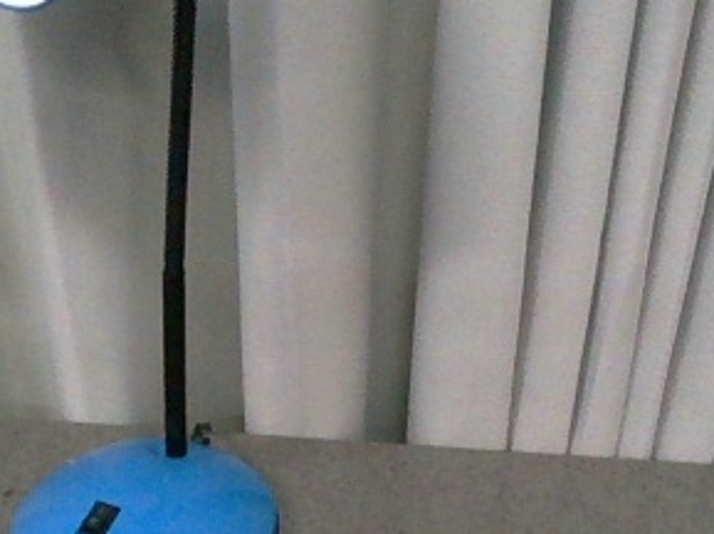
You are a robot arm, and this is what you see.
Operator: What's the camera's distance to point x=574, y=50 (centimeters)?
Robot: 48.2
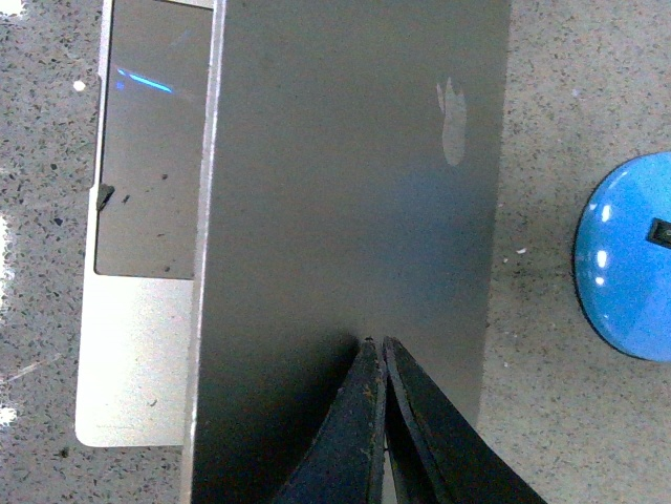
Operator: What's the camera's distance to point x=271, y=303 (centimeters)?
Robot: 8.1
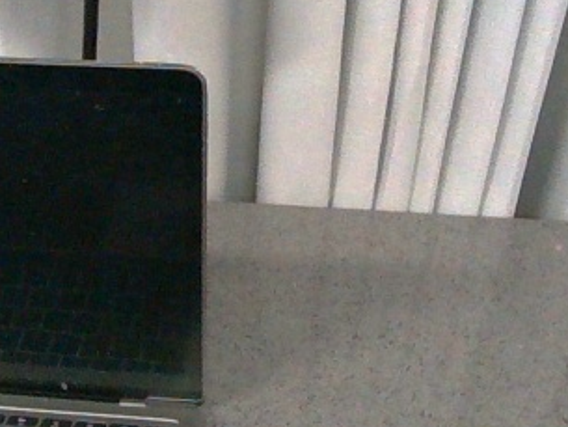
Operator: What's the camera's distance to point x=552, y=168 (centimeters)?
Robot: 65.3
